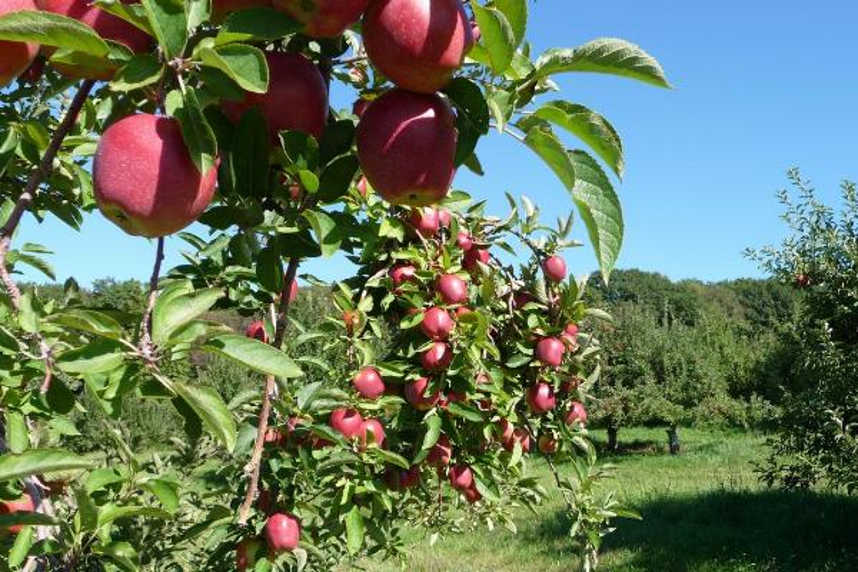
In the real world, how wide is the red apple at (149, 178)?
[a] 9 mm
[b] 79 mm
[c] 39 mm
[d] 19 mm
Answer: [b] 79 mm
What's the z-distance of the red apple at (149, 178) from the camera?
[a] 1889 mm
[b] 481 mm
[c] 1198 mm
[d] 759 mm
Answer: [d] 759 mm
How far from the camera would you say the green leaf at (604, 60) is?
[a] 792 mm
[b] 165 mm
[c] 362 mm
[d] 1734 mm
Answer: [a] 792 mm
